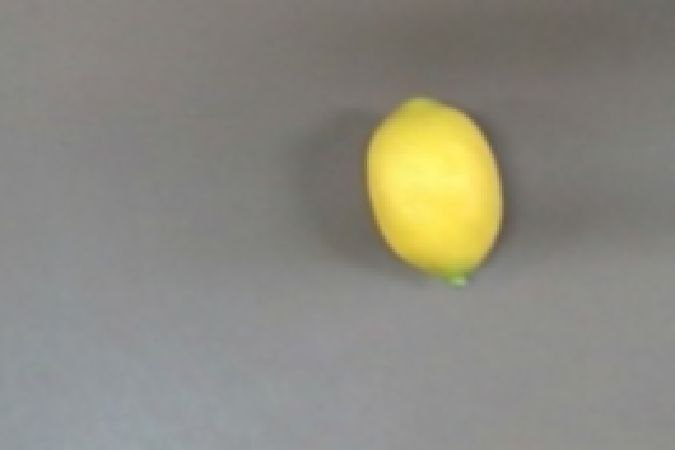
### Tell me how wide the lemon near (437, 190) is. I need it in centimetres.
around 8.0 cm

